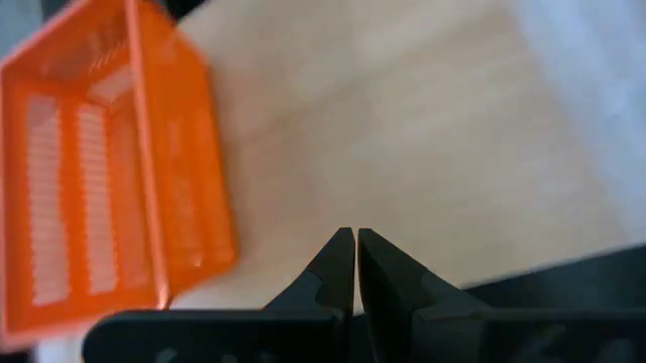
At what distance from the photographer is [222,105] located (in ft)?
0.627

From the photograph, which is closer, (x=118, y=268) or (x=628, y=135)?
(x=628, y=135)

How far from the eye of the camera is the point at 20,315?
0.152m

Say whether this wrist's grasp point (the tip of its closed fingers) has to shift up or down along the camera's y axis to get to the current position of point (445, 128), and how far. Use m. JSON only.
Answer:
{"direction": "up", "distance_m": 0.043}

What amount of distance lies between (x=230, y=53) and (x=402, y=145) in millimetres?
118

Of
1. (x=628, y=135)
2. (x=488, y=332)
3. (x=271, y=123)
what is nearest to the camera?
(x=488, y=332)

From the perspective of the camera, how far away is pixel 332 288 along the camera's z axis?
64 millimetres

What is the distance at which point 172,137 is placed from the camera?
145 mm

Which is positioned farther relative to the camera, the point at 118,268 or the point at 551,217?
the point at 118,268

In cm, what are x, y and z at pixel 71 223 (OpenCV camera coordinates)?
(-14.2, 2.2, 18.0)

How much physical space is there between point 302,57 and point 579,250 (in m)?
0.149

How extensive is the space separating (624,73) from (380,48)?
0.306 feet

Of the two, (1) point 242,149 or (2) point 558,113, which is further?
(1) point 242,149

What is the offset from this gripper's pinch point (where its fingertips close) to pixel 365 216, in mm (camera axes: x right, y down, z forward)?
(8, -4, 41)

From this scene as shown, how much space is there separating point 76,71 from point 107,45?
1.14 inches

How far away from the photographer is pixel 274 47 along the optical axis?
180 millimetres

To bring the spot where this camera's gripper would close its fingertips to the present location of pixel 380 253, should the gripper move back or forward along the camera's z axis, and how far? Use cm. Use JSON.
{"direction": "back", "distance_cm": 2.6}

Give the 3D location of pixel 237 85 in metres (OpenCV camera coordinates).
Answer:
(-0.051, -0.057, 0.188)

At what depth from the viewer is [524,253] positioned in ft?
0.406

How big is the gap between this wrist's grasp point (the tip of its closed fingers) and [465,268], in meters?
0.054

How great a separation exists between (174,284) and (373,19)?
0.147m

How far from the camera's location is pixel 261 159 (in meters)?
0.176

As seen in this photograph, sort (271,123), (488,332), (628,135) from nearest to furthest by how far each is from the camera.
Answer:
1. (488,332)
2. (628,135)
3. (271,123)

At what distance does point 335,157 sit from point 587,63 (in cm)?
10.6

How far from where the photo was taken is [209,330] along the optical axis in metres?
0.035

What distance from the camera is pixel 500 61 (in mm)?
133

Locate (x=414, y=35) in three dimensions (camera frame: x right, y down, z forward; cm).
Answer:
(4.0, -6.8, 14.9)
